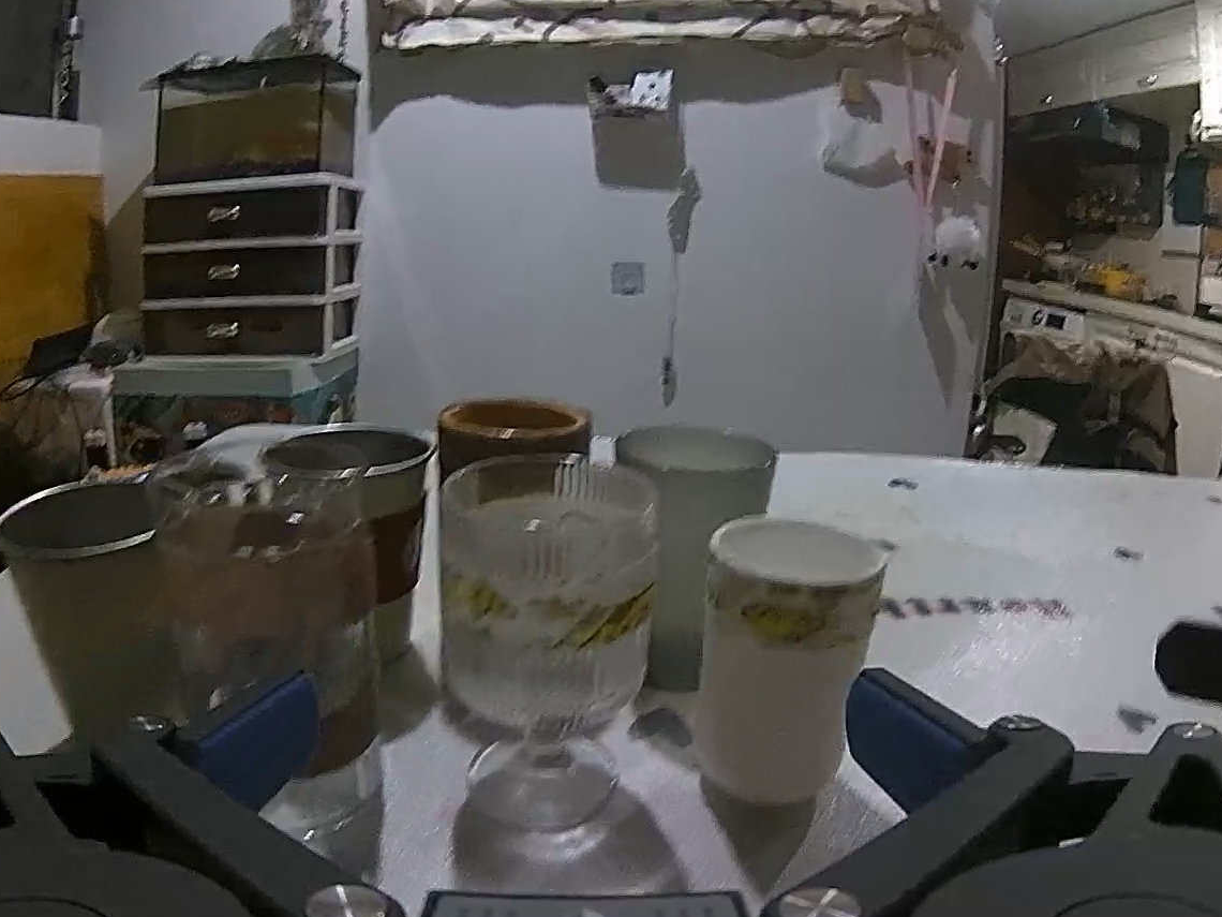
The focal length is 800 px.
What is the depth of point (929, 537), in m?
0.57
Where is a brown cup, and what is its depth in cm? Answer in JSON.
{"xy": [479, 428], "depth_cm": 36.9}
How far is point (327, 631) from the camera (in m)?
0.24
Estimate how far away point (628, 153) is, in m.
1.25
